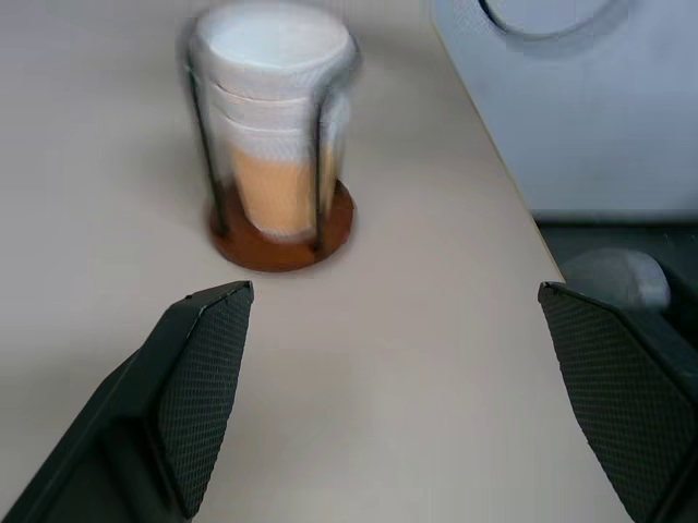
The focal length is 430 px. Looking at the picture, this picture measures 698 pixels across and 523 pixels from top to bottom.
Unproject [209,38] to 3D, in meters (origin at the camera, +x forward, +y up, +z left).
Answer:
(0.196, 0.104, 0.064)

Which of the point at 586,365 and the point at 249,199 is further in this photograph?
the point at 249,199

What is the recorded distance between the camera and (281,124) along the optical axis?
0.208 m

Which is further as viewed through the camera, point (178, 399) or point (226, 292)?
point (226, 292)

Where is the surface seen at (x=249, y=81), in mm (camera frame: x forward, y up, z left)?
(191, 82, 45)

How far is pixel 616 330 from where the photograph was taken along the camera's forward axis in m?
0.075

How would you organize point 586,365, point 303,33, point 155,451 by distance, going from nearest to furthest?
point 155,451, point 586,365, point 303,33

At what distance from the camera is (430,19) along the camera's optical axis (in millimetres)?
496

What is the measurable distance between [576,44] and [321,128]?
0.877 m

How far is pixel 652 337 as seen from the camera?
6.9 centimetres

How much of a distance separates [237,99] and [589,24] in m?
0.902

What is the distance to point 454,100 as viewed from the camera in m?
0.401

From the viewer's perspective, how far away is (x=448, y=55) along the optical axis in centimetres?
44.9

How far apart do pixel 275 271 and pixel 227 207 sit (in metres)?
0.057

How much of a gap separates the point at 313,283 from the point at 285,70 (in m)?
0.126

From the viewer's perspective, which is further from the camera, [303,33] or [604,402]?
[303,33]

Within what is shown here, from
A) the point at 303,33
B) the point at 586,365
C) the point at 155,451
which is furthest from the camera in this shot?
the point at 303,33

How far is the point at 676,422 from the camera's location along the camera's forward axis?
6.1cm

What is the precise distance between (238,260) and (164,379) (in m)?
0.211

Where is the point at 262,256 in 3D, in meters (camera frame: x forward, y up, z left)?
(0.271, 0.004, 0.055)

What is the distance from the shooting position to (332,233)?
28.7 cm

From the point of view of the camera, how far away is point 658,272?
49.0 cm
